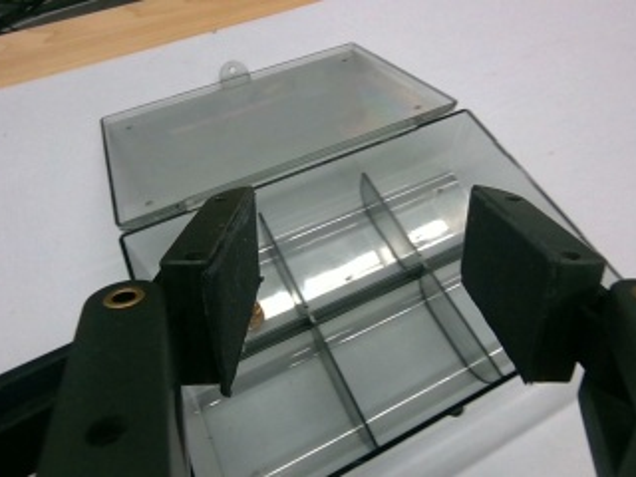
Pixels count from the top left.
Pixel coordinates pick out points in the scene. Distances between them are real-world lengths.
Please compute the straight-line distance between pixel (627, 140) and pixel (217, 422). ~30.1 centimeters.
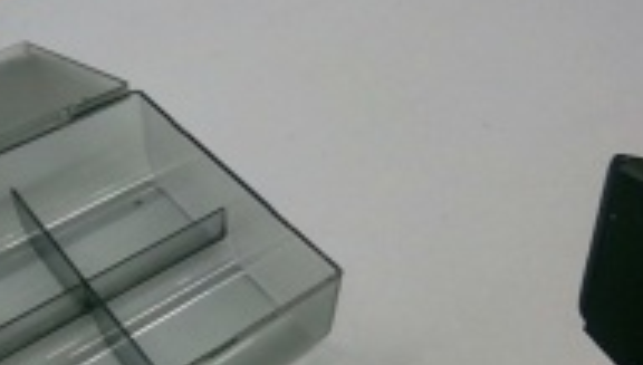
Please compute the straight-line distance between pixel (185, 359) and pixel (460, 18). ~27.8 centimeters.
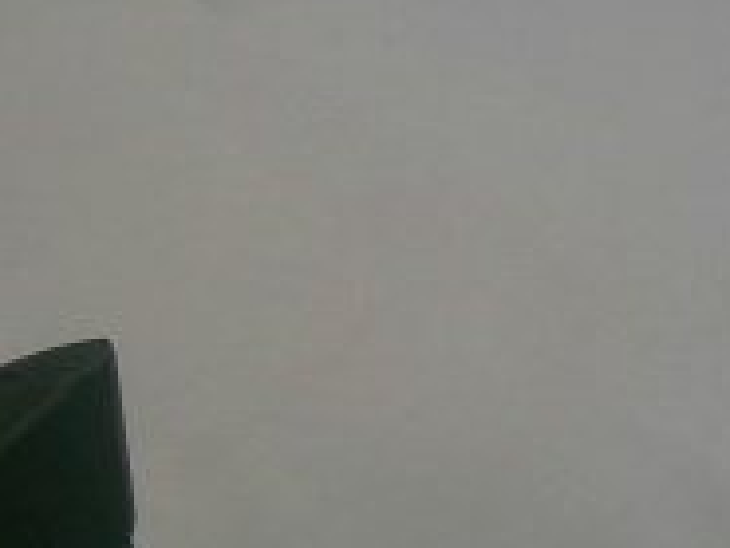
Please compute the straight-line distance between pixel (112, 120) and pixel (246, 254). ~9.0 centimeters.
